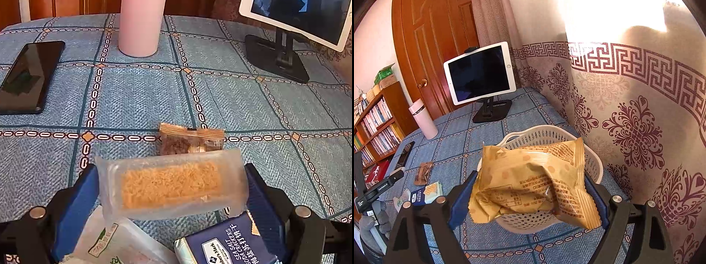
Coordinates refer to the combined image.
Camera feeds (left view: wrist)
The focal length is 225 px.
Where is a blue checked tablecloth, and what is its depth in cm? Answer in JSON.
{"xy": [134, 95], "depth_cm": 27.1}
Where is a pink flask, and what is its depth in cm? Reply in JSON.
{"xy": [145, 1], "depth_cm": 27.8}
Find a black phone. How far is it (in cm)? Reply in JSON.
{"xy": [28, 77], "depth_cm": 25.5}
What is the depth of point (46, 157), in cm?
18.8
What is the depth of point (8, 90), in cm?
23.3
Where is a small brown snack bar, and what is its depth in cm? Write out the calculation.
Pixel: (189, 141)
Edges: (159, 138), (224, 138)
Span in the image = 224 - 159 = 65 px
Actual span ≈ 6.5 cm
Depth = focal length · actual span / span in the image = 225 · 6.5 / 65 = 22.5 cm
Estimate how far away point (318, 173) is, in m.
0.220
